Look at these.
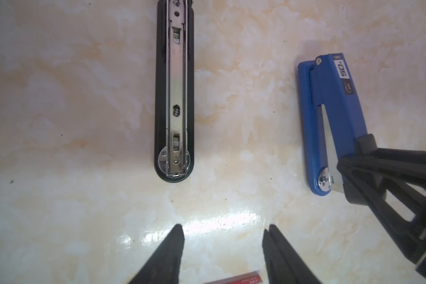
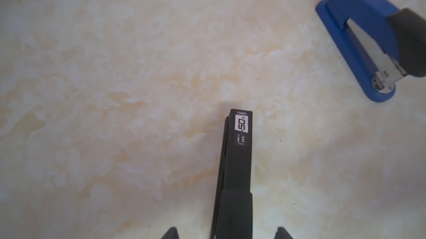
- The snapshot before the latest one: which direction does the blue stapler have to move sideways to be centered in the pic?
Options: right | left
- left
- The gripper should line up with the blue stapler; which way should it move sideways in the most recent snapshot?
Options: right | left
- right
